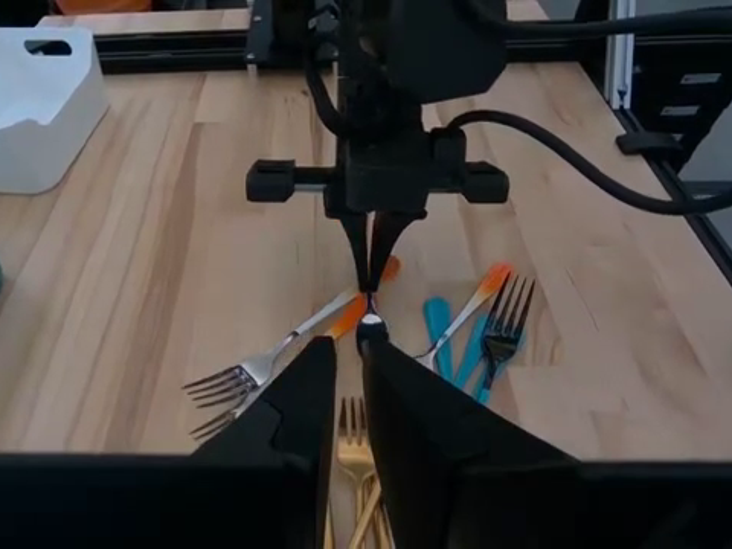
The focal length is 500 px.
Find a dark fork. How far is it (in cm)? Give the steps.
Position in the image: (511, 305)
Endpoints: (483, 336), (519, 344)
Apparent size = √((519 − 483)² + (344 − 336)²) = 37 px
Real size ≈ 2.6 cm
Depth = focal length × real size / apparent size = 500 × 2.6 / 37 = 35.1 cm
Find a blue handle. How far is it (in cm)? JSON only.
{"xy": [436, 311], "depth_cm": 38.2}
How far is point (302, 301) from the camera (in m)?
0.40
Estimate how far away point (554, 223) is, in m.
0.44
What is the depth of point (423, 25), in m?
0.23
